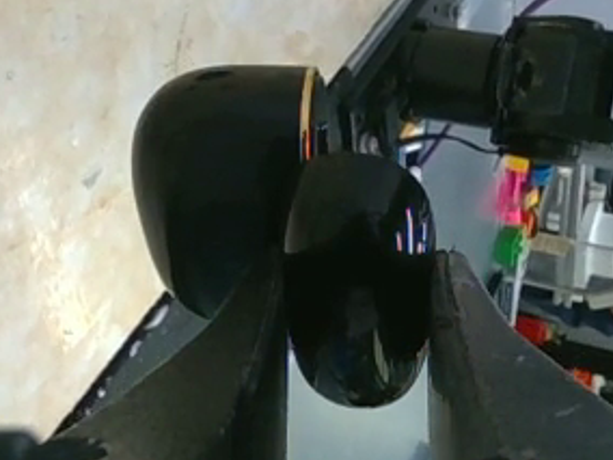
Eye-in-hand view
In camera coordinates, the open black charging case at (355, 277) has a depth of 0.128 meters.
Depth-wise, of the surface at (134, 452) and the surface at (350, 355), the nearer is the surface at (134, 452).
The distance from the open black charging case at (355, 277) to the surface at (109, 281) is 0.250 meters.
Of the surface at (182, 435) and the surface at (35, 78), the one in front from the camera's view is the surface at (182, 435).
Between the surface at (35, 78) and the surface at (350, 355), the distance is 0.201 meters.
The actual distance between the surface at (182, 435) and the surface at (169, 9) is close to 0.299 meters.
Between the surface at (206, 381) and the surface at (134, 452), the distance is 0.019 meters.
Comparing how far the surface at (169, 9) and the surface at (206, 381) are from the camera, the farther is the surface at (169, 9).
